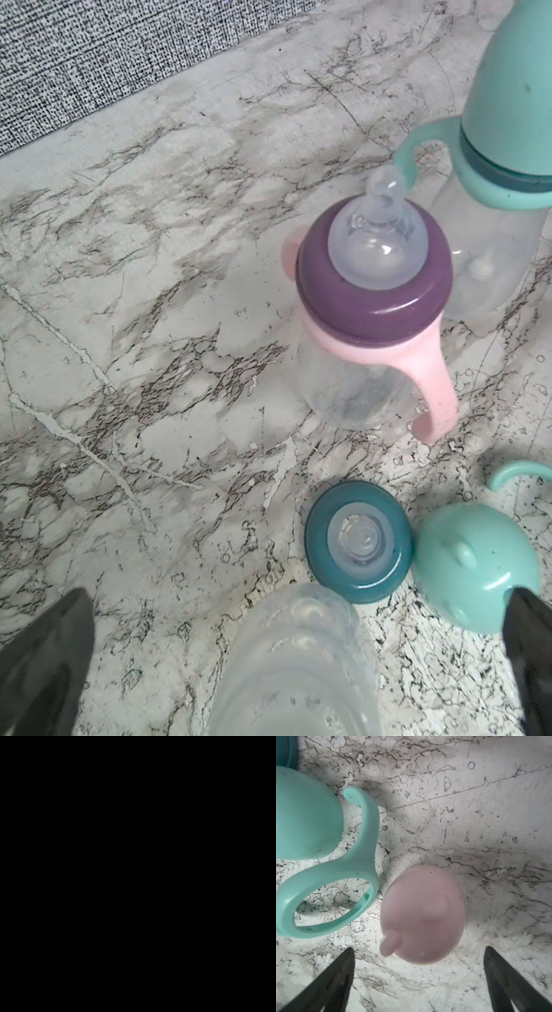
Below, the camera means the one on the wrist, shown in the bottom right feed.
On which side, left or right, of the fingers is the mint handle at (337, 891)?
left

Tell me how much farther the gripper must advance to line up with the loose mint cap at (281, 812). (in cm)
4

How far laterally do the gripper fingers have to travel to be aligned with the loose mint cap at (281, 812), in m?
0.09 to the left

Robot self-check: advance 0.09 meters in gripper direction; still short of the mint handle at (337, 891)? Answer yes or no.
no

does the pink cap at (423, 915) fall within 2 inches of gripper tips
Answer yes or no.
yes

